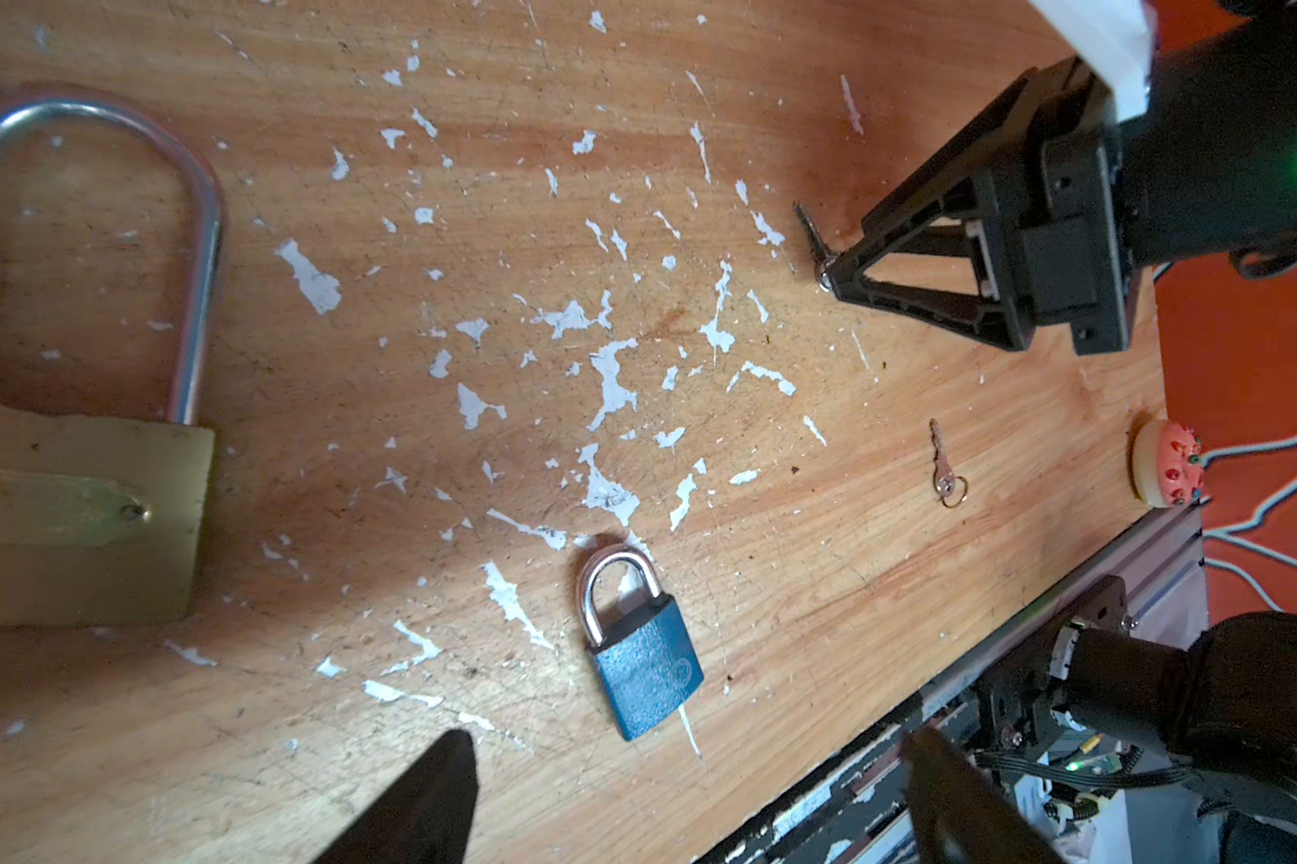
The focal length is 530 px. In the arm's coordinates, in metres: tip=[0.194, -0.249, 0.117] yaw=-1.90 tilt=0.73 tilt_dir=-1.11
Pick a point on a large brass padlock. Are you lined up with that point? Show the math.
Large brass padlock: at (59, 489)
Spot straight below the gripper: (519, 619)
Offset right in the image ~ -0.104 m
Offset up in the image ~ 0.044 m
Image right, in the arm's axes = (cos(yaw), sin(yaw)) = (cos(-1.90), sin(-1.90)) = (-0.323, -0.946)
Image up, in the arm's axes = (-sin(yaw), cos(yaw)) = (0.946, -0.323)
Move = offset right * image right + offset up * image up = -0.104 * (-0.323, -0.946) + 0.044 * (0.946, -0.323) = (0.075, 0.084) m
New position = tip + move = (0.194, -0.249) + (0.075, 0.084) = (0.269, -0.165) m
Distance to move = sqrt(0.075**2 + 0.084**2) = 0.113 m
Lined up (within 0.02 m)? 0.113 >= 0.02, so no
